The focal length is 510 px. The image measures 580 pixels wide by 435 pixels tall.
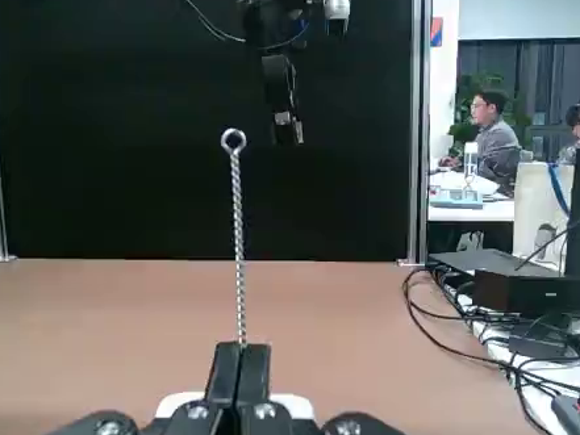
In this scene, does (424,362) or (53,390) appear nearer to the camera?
(53,390)

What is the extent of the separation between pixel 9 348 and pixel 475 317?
85.1cm

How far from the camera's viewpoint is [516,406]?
0.722m

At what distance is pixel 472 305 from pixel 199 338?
56.0 cm

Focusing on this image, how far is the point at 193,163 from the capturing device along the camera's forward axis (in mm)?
1328

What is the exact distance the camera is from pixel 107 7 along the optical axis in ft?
4.098

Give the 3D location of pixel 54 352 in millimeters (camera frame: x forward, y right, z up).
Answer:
(863, -401, -230)

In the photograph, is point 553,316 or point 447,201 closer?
point 553,316

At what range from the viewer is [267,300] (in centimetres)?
110.9

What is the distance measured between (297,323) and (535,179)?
0.878 m

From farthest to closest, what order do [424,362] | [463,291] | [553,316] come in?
1. [463,291]
2. [553,316]
3. [424,362]

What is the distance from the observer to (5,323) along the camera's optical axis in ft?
3.200

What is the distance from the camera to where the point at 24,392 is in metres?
0.738

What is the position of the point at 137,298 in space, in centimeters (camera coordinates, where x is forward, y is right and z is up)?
(111.4, -33.4, -17.8)

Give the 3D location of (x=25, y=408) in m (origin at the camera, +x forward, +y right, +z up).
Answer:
(0.702, -0.365, -0.263)

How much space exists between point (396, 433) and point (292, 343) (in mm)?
817

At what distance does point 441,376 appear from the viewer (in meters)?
0.798

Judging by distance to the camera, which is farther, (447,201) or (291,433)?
(447,201)

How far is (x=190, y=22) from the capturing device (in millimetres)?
1251

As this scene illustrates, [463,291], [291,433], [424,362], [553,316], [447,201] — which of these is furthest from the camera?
[447,201]

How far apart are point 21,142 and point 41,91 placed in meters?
0.149

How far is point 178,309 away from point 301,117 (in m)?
0.570

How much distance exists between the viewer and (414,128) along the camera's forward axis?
1.291 m
